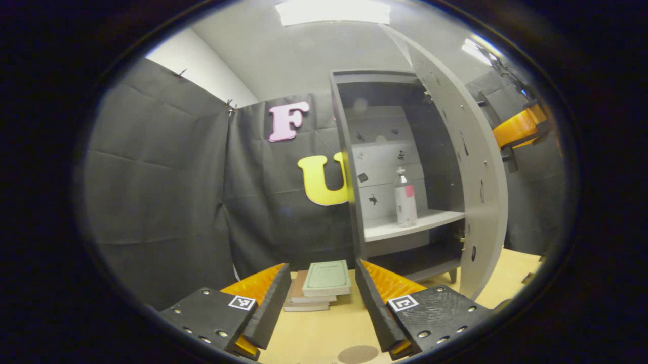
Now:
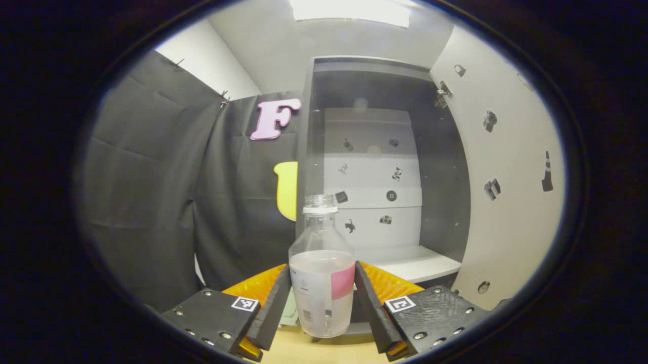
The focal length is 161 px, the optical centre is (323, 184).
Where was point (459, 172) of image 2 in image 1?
[446, 148]
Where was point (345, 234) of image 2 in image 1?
[370, 206]
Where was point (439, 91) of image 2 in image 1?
[426, 92]
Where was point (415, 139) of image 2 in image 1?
[410, 127]
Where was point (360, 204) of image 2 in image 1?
[378, 181]
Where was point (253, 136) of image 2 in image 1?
[271, 138]
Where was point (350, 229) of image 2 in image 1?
[373, 202]
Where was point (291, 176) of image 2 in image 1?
[317, 168]
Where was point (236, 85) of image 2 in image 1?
[235, 93]
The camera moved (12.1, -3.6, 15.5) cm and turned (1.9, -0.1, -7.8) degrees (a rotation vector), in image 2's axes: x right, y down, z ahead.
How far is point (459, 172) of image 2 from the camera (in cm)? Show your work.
Same point in image 1: (446, 148)
Lens distortion: too large to triangulate
Depth by eye ≈ 30.4 cm
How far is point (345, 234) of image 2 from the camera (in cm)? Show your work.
Same point in image 1: (370, 206)
Lens distortion: too large to triangulate
Depth by eye ≈ 55.6 cm
